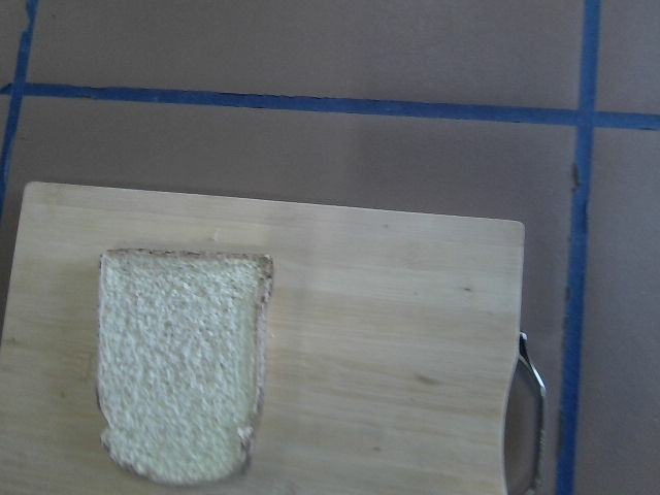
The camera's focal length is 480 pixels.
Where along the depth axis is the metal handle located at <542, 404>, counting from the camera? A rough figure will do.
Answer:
28 cm.
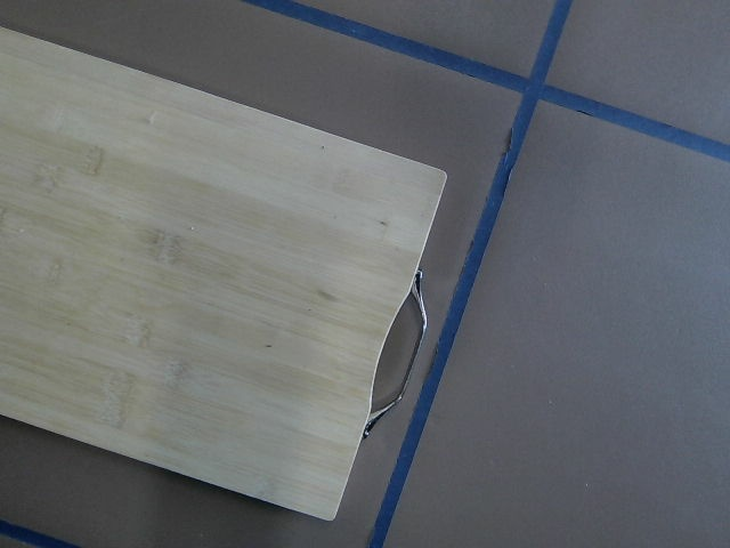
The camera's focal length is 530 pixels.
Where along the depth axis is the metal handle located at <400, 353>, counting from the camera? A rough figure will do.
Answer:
35 cm.
